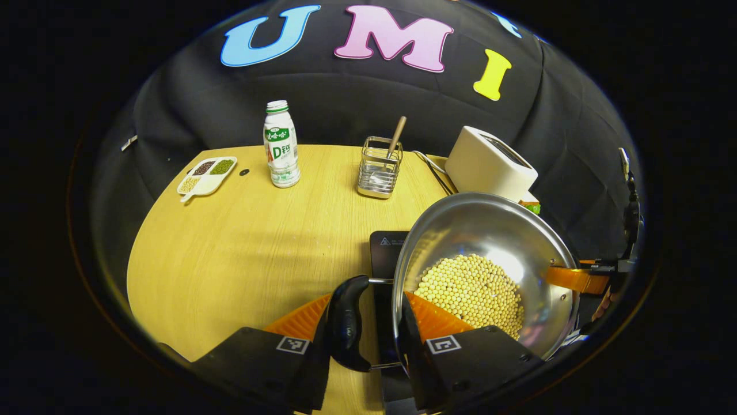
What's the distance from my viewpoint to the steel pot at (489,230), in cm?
21.7
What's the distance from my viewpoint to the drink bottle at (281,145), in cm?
29.2
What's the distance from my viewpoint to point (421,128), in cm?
59.6
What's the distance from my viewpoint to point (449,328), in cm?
7.6
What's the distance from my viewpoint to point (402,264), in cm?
12.8
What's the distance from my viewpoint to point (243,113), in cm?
43.4
